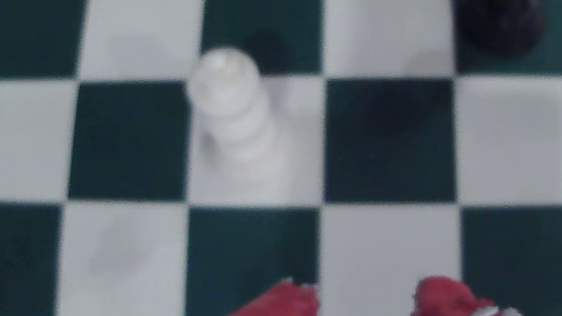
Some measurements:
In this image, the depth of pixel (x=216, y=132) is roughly 196 mm.
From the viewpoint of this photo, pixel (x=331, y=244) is 218 mm away.
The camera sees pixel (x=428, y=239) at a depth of 216 mm.
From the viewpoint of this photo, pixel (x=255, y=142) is 205 mm away.
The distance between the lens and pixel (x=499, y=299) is 209 mm.
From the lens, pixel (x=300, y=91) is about 231 mm away.
